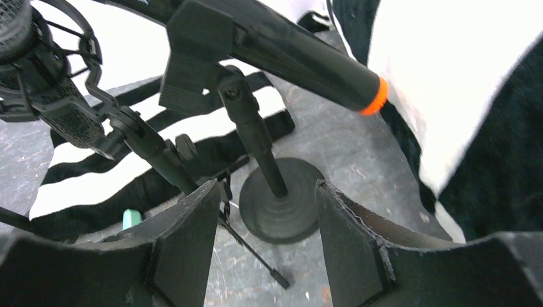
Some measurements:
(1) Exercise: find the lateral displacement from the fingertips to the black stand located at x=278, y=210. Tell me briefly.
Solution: Looks like 11 millimetres right.
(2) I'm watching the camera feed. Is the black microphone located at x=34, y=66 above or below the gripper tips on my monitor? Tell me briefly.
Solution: The black microphone located at x=34, y=66 appears above the gripper tips in the picture.
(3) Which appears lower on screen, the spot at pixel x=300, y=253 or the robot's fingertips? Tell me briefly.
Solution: The spot at pixel x=300, y=253 is lower in the picture.
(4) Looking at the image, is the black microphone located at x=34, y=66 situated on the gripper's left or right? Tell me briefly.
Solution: Hmm, left.
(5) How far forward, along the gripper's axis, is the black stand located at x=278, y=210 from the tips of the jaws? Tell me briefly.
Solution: About 65 millimetres, forward only.
